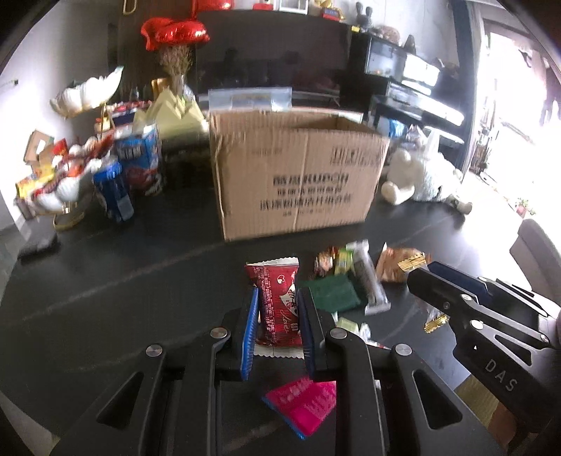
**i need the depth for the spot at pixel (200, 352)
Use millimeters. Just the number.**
66

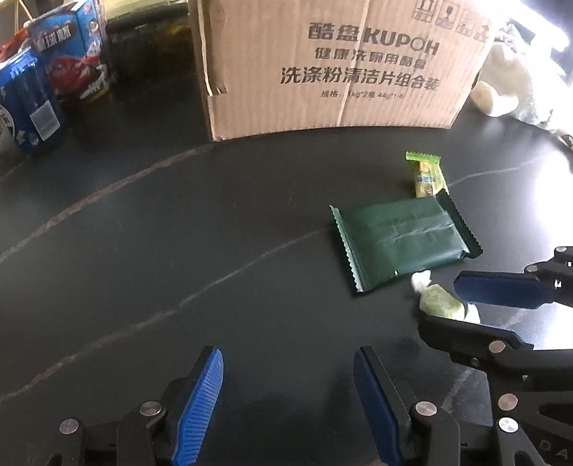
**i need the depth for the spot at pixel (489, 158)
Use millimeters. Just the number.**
249

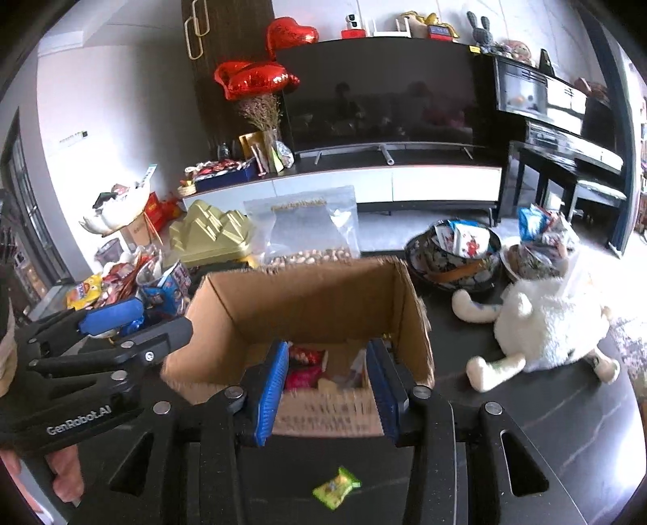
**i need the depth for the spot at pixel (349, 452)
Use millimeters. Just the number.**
239

